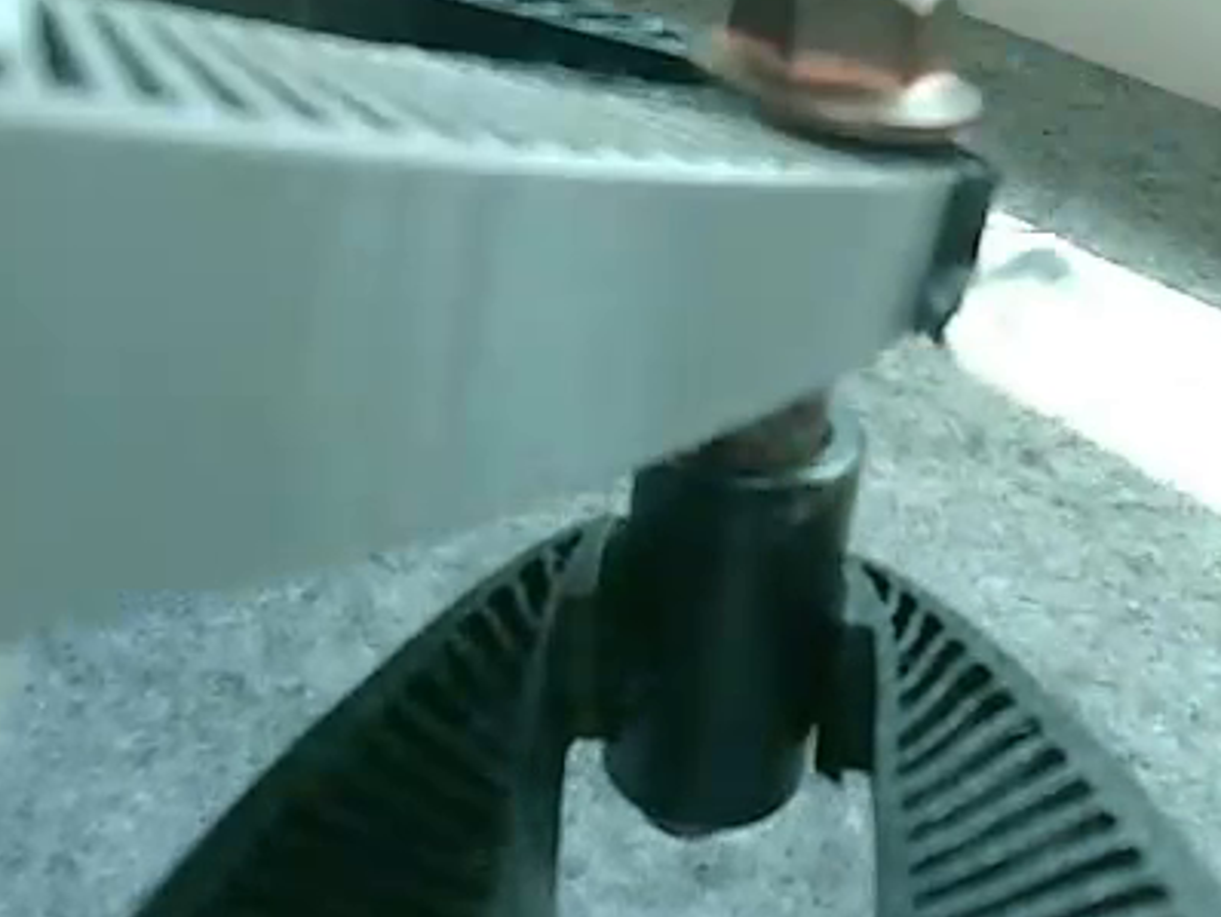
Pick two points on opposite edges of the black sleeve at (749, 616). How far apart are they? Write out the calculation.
Physical span ≈ 2.0 cm
Opposite edges: (598, 598), (839, 628)
Span in the image = √((839 − 598)² + (628 − 598)²) = 243 px
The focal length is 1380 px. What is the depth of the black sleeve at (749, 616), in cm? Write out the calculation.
Distance = focal length × physical span ÷ span in the image = 1380 × 2.0 ÷ 243 = 11.4 cm
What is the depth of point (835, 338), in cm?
8.3
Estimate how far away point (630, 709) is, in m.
0.114
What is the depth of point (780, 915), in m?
0.228
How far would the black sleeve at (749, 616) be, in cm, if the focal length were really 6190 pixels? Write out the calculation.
Distance = focal length × physical span ÷ span in the image = 6190 × 2.0 ÷ 243 = 50.9 cm
